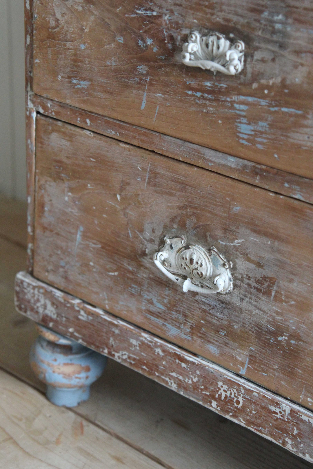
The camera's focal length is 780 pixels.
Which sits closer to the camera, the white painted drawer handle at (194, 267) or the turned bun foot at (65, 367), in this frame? The white painted drawer handle.
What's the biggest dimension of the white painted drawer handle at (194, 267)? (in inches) About 3.7 inches.
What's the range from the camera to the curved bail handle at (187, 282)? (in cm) About 89.3 centimeters.
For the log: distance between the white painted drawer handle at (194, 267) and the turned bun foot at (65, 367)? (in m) About 0.295 meters.
